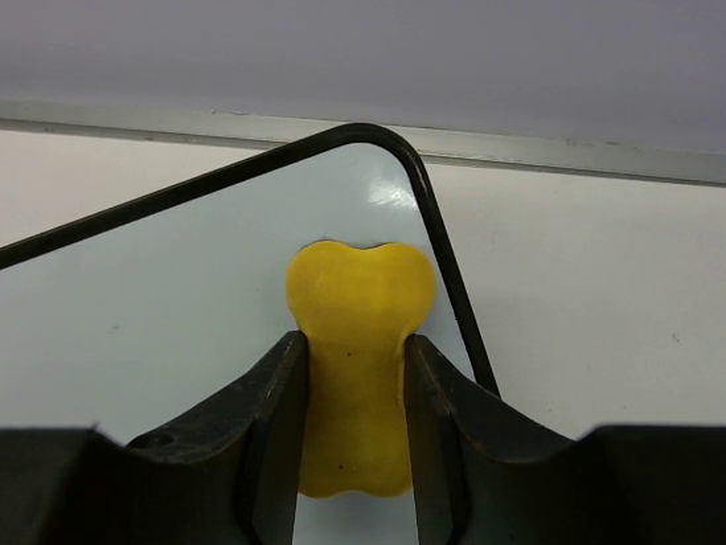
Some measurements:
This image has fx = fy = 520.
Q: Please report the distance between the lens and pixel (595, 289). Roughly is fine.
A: I'd estimate 0.27 m.
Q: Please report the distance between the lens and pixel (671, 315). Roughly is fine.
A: I'd estimate 0.26 m.
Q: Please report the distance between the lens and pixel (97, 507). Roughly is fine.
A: I'd estimate 0.03 m.
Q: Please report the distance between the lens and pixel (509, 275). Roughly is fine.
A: I'd estimate 0.28 m.
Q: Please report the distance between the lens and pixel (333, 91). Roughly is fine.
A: I'd estimate 0.34 m.
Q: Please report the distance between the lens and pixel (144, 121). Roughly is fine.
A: I'd estimate 0.36 m.
